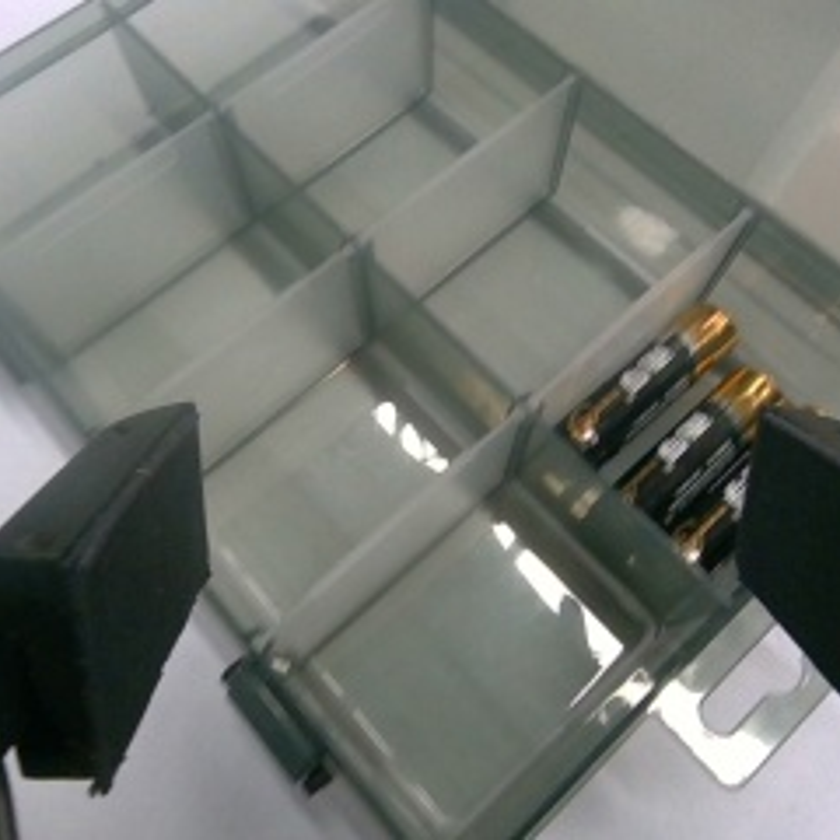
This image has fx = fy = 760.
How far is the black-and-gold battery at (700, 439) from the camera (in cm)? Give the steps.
Actual size: about 1.3 cm
Edge pixels: (684, 423), (728, 467)
Size in pixels = sqrt((728 - 684)^2 + (467 - 423)^2) = 62 px
Distance from the camera = focal length * actual size / size in pixels = 760 * 1.3 / 62 = 15.9 cm
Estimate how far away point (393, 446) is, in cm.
18.1
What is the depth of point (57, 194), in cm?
21.0
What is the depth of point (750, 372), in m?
0.169
